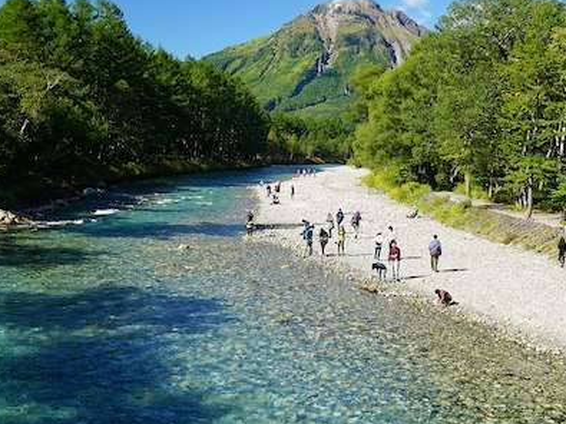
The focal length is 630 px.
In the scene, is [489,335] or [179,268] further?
[179,268]

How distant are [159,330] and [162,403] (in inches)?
288

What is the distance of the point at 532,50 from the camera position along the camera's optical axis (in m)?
48.2

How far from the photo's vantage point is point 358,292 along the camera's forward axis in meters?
31.9

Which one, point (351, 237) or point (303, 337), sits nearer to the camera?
point (303, 337)

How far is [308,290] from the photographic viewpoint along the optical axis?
3240 centimetres

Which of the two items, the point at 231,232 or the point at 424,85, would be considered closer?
the point at 231,232

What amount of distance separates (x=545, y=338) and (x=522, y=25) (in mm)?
42184

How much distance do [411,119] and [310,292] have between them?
44608mm

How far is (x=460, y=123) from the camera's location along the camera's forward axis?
54.8m

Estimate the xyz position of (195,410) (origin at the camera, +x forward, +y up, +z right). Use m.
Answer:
(17.44, -5.50, -2.38)

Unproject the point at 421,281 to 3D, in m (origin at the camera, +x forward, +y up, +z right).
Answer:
(33.97, -3.85, 7.73)

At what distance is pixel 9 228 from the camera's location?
163 ft

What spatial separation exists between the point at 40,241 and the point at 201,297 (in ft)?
63.7

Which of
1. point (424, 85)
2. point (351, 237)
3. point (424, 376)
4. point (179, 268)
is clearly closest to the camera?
point (424, 376)

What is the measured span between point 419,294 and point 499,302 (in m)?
4.18

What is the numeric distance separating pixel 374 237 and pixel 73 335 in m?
29.1

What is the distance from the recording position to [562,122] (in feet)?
154

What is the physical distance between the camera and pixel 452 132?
185 feet

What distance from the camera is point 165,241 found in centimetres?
4725

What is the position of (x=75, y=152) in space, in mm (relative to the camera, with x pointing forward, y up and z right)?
(82545, 7427, -26015)

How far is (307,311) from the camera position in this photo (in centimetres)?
2813

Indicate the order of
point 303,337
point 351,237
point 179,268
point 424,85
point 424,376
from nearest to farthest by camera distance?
point 424,376 → point 303,337 → point 179,268 → point 351,237 → point 424,85
